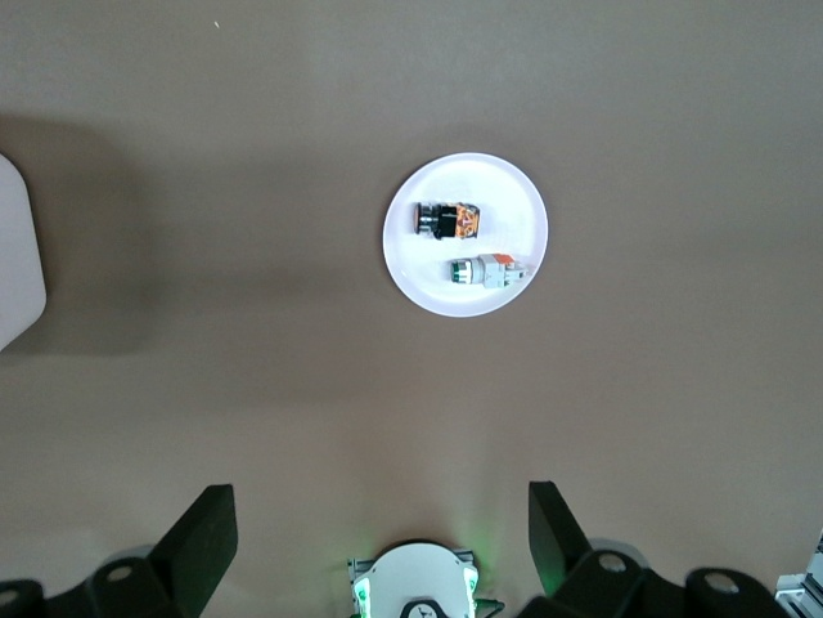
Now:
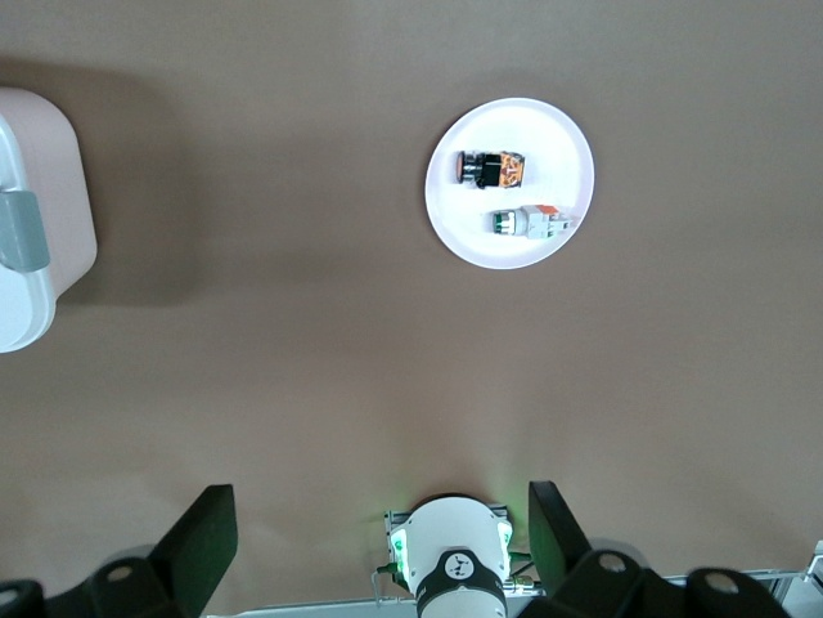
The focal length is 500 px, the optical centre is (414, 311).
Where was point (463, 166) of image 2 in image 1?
[420, 218]
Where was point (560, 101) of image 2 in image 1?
[512, 155]
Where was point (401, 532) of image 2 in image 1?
[365, 581]
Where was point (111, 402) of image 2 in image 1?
[59, 454]
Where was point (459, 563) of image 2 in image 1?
[422, 614]
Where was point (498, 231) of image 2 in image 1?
[455, 279]
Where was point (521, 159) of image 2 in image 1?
[476, 210]
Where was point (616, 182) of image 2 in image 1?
[569, 231]
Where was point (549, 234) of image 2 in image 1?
[506, 283]
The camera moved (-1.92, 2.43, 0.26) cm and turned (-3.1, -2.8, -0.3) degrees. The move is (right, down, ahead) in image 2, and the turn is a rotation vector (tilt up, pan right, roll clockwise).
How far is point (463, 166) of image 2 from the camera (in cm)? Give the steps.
Match in image 1: (420, 218)
Lens distortion: small
With the camera's turn undone = (420, 218) rotated by (3.1, 2.8, 0.3) degrees = (445, 190)
Shift in y = 190 - 166 = 24 px
Pixels from centre = 190 - 311 = -121 px
Depth = (focal length * move down - pixels from centre * move ahead) / shift = (500 * 2.43 - (-121) * 0.26) / 24 = (1215 - (-31.46)) / 24 = 1246.46 / 24 = 51.9 cm
